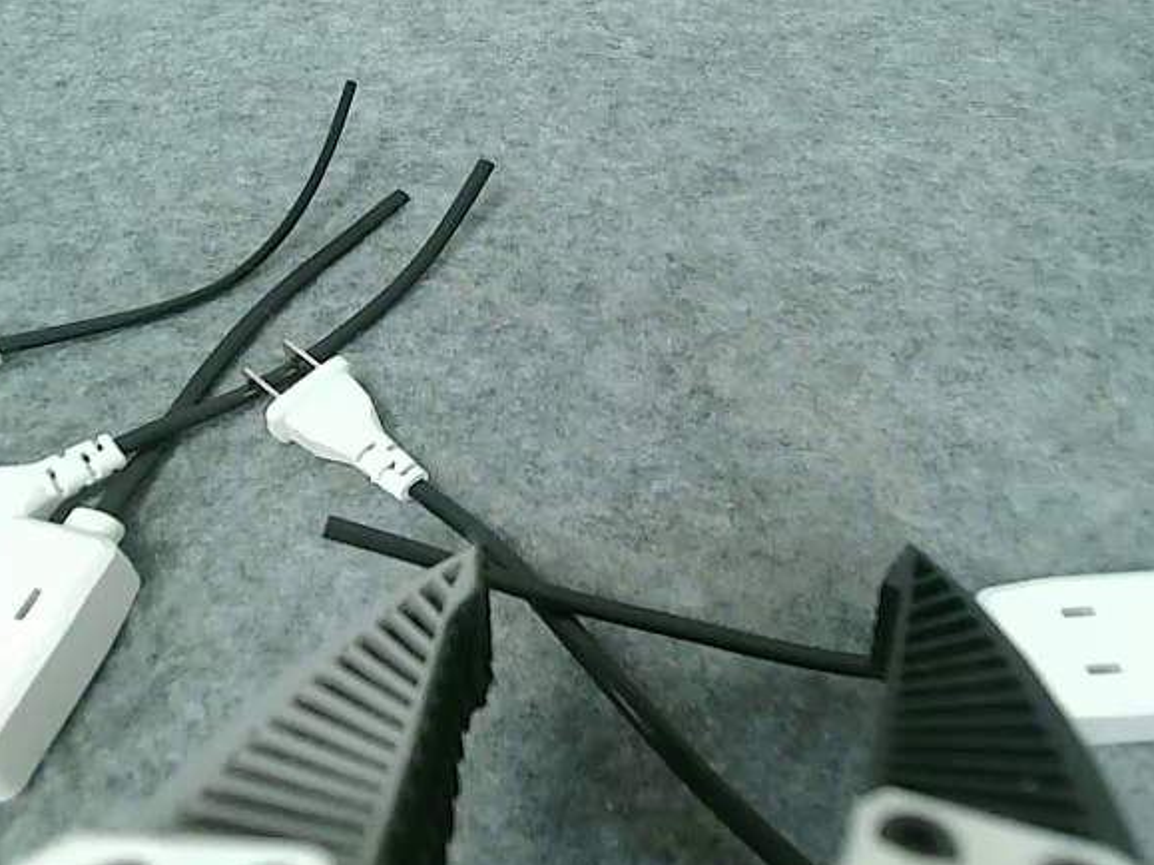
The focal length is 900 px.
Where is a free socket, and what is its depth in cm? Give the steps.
Position in the image: (1109, 652)
Edges: (1098, 575), (1108, 745)
Span in pixels = sqrt((1108 - 1098)**2 + (745 - 575)**2) = 170 px
True span ~ 3.2 cm
Distance from the camera = focal length * true span / span in pixels = 900 * 3.2 / 170 = 16.9 cm
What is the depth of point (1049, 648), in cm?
17.5
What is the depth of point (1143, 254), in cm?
27.0
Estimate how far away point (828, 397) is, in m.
0.23
